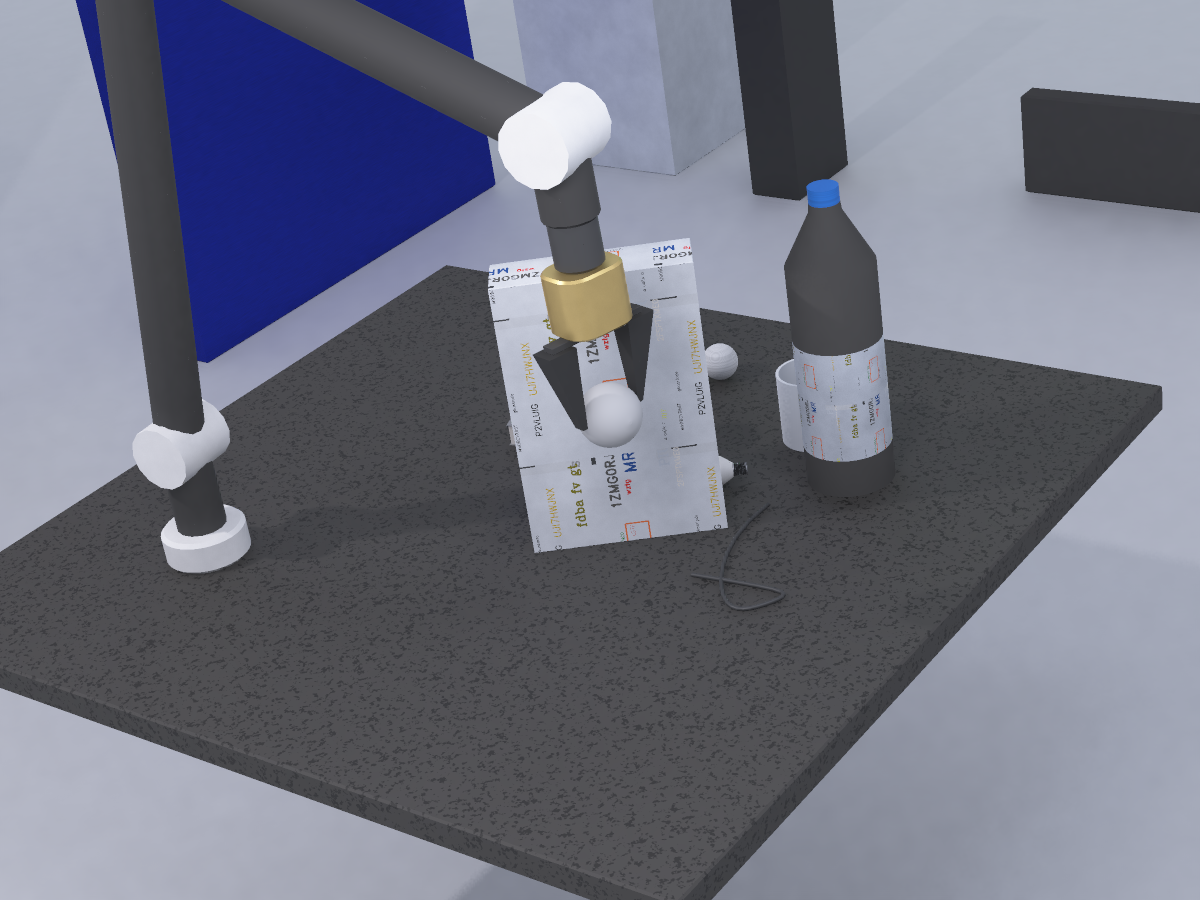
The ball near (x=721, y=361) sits 2.46 m from the camera.
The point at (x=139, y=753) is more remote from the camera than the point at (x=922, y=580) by 1.06 m.
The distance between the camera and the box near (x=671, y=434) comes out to 2.15 m.
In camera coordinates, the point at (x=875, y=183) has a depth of 4.56 m.
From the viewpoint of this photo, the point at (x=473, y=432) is 2.45 m away.
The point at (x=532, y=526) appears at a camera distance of 2.19 m.
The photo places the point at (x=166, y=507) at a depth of 2.40 m.
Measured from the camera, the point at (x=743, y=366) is 2.50 m away.
